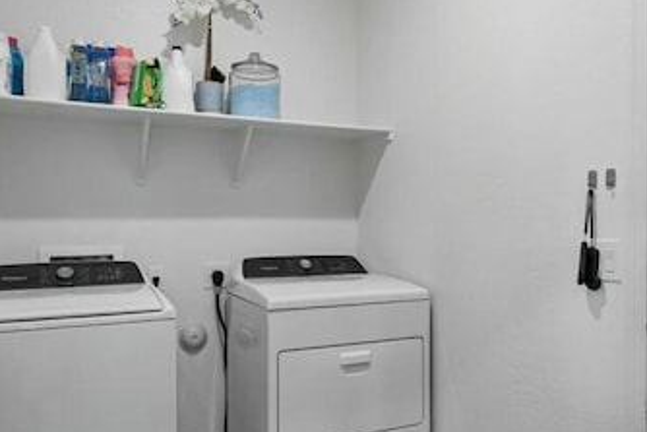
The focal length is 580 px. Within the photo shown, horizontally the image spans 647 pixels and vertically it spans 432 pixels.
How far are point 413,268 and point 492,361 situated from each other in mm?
613

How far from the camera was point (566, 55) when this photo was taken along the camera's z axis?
172cm

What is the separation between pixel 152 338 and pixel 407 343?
988 mm

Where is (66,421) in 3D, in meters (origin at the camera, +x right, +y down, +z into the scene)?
(-0.76, 0.62, 1.79)

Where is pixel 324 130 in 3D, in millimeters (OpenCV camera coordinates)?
(14, -399, 2708)

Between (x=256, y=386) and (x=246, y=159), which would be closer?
(x=256, y=386)

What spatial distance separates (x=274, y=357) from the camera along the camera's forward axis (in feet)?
6.90

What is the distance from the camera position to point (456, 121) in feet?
7.32

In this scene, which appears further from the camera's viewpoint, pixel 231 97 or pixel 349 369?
pixel 231 97

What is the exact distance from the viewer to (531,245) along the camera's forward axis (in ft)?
6.07

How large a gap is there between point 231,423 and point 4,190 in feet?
4.47

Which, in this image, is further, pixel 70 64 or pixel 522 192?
pixel 70 64

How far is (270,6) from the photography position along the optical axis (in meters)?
2.88

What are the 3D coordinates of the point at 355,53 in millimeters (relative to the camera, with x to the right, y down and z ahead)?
(180, -865, 3061)

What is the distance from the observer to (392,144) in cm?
269

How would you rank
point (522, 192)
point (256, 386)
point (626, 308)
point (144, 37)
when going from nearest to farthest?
point (626, 308), point (522, 192), point (256, 386), point (144, 37)

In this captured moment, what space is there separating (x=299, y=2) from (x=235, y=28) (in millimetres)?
372

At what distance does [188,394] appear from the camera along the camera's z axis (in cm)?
271

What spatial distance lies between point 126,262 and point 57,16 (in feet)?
3.56

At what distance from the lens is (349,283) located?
250cm

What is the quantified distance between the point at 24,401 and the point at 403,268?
5.01 feet

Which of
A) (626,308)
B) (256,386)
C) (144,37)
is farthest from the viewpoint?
(144,37)

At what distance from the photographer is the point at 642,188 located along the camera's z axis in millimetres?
1464
